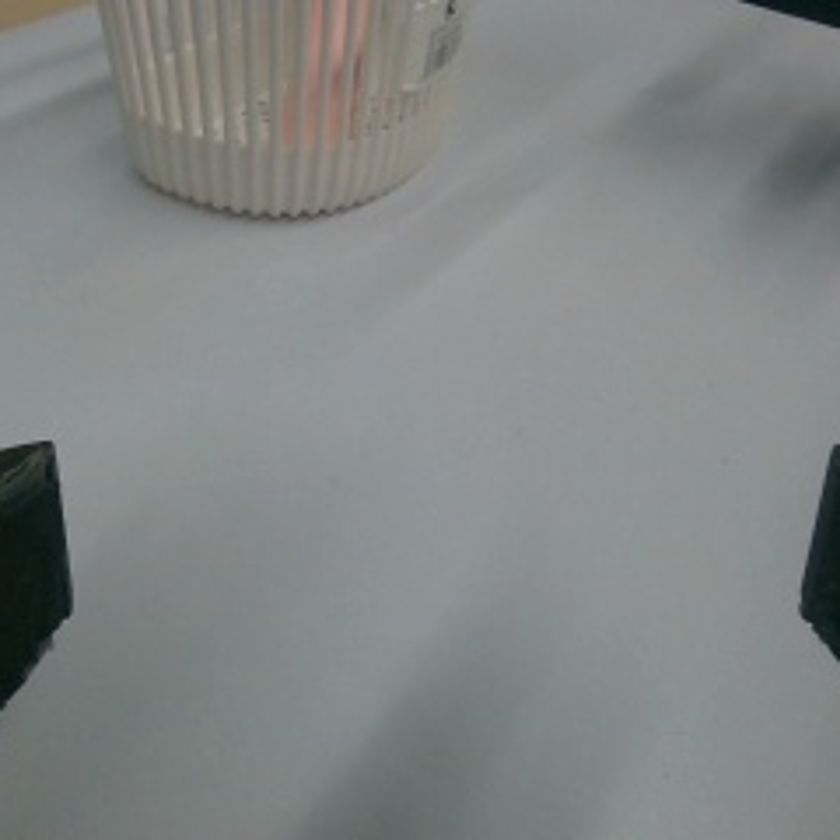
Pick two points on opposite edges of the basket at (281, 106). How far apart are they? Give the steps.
Actual size ≈ 12.3 cm
Edge pixels: (120, 108), (446, 108)
Apparent size = 446 - 120 = 326 px
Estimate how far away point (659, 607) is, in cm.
19.3
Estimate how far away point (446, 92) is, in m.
0.29
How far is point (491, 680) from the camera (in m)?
0.17
